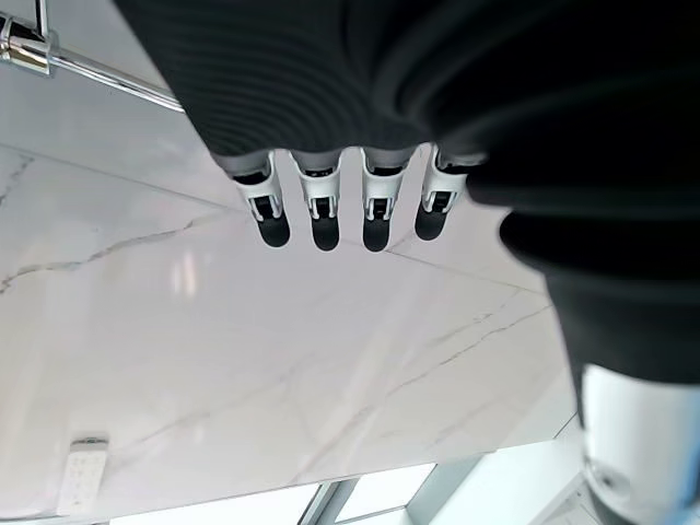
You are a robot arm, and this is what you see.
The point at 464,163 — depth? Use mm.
73

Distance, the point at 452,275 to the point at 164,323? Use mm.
446

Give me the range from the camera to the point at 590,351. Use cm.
8.6

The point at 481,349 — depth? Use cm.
75.9

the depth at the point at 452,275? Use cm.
60.2

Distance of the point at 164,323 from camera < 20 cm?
No

